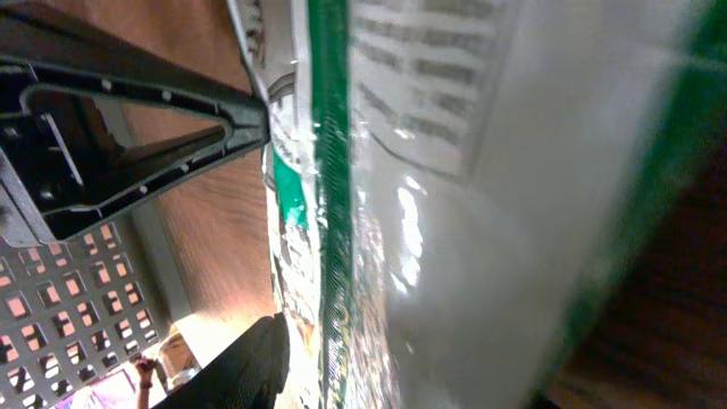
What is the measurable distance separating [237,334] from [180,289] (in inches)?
7.64

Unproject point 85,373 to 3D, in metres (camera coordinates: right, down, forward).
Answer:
(-0.303, 0.188, 0.403)

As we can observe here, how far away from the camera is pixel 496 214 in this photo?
6.5cm

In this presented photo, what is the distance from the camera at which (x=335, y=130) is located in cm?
9.0

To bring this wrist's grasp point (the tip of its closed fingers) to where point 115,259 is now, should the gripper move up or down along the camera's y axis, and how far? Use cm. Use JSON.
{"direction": "down", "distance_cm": 2.8}

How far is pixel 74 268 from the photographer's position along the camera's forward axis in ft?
1.25

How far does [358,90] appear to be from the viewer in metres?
0.08

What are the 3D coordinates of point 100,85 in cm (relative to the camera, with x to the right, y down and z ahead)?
(-7.5, -3.4, 10.6)

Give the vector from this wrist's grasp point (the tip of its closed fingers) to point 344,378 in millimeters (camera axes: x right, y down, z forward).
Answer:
(-5, 27, 34)

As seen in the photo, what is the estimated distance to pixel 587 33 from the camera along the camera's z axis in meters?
0.05

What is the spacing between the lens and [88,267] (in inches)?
15.32

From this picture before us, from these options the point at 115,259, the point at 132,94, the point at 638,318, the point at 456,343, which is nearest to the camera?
the point at 638,318

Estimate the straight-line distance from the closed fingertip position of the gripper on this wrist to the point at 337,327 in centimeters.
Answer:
2.7

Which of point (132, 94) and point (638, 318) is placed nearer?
point (638, 318)

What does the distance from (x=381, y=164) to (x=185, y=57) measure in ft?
0.54

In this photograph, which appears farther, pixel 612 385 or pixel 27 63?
pixel 27 63

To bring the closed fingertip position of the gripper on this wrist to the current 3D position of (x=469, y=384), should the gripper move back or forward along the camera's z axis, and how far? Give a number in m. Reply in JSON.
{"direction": "back", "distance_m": 0.025}

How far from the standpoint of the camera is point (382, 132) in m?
0.08

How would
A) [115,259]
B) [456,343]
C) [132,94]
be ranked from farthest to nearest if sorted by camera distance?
[115,259] > [132,94] > [456,343]

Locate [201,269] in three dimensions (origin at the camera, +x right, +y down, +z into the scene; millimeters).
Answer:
(-147, 62, 341)

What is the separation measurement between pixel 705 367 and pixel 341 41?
0.09m

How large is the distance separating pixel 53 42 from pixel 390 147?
0.10 meters

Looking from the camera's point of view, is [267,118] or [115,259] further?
[115,259]

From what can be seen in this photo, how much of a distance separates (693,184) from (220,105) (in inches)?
4.81

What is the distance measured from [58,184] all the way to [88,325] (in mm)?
370

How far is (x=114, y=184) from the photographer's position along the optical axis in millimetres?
130

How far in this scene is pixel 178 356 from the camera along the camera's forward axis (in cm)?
222.9
